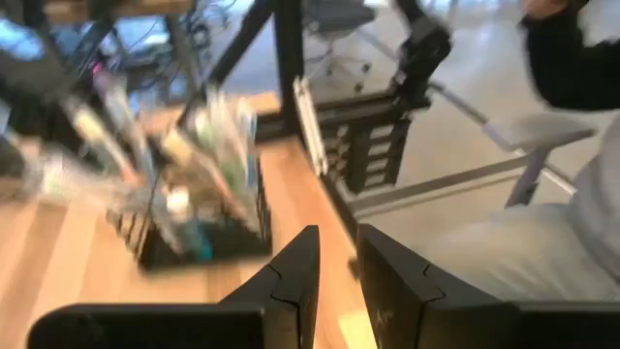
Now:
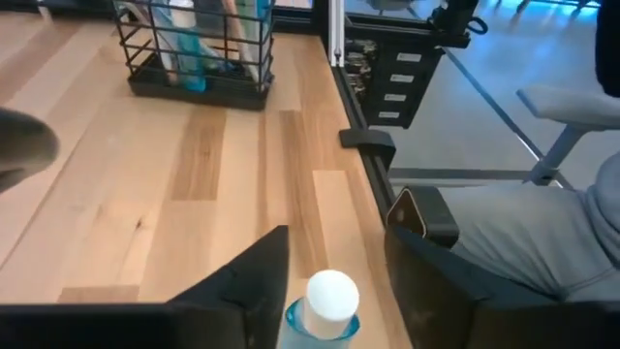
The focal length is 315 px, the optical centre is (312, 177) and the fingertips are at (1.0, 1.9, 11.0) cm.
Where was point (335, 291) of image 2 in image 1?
out of view
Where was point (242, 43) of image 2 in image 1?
[239, 208]
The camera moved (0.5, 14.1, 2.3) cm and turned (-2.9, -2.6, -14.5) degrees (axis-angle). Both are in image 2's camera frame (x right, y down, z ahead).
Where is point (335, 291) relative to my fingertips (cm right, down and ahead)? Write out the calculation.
Match in image 1: out of view, so can't triangulate
Estimated depth ≈ 12.8 cm
Right of the camera = (x - centre x) · depth / focal length = (335 - 312) · 12.8 / 315 = 0.9 cm
Down from the camera = (y - centre y) · depth / focal length = (291 - 177) · 12.8 / 315 = 4.6 cm
From the fingertips = (right, down, depth) - fingertips = (0.9, 4.6, 12.8) - (1.0, 1.9, 11.0) = (-0.1, 2.7, 1.8) cm
Would closing now pinch that exact spot? no
